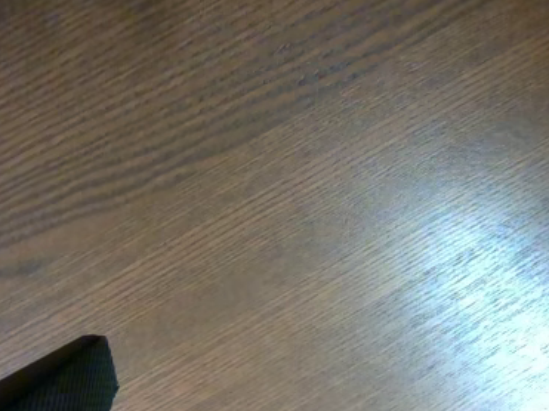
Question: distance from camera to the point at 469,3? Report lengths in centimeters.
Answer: 19.6

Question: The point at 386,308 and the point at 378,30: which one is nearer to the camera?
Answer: point at 378,30

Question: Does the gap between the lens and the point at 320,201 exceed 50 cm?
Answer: nope

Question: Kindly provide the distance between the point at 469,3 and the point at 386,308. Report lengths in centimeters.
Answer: 15.0

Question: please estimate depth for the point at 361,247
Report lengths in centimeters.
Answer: 22.9

